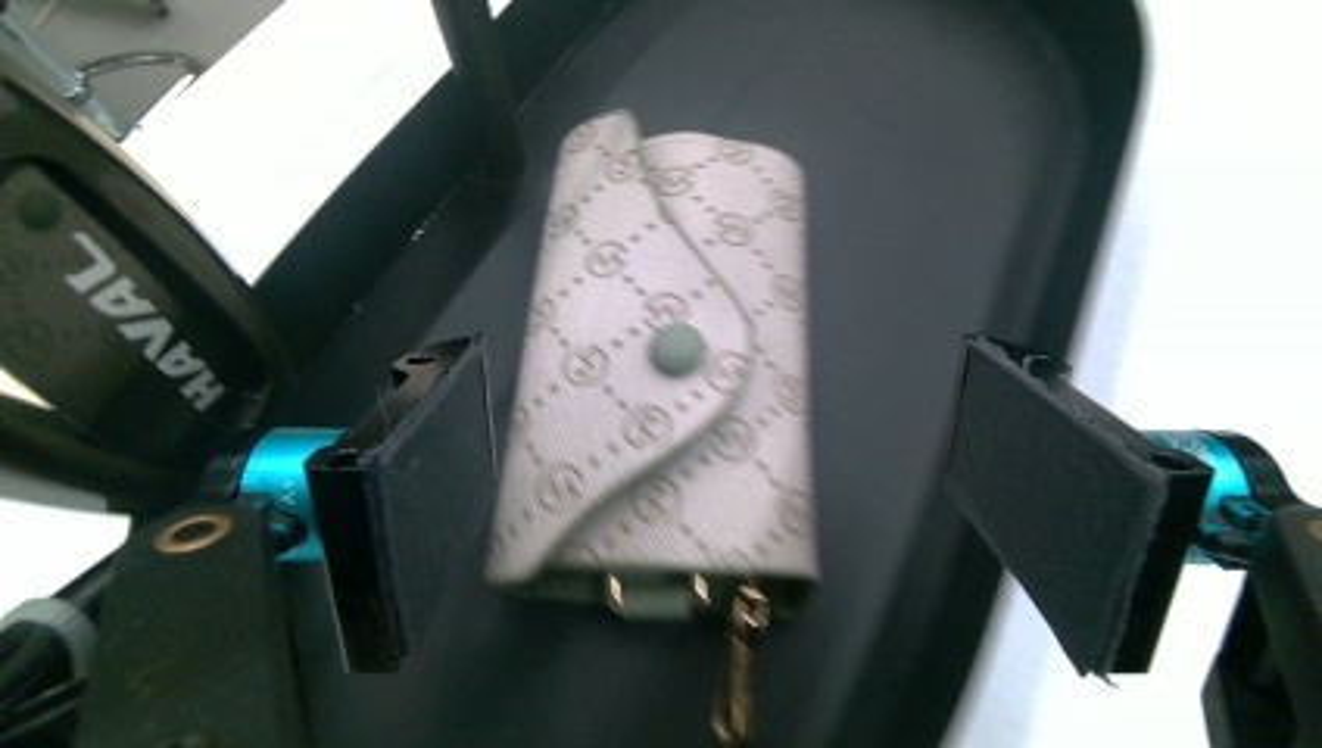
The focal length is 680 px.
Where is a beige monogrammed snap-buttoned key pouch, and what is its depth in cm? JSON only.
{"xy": [653, 509], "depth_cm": 11.9}
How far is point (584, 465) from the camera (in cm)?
11.9
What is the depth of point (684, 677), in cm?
13.3
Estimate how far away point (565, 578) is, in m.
0.129
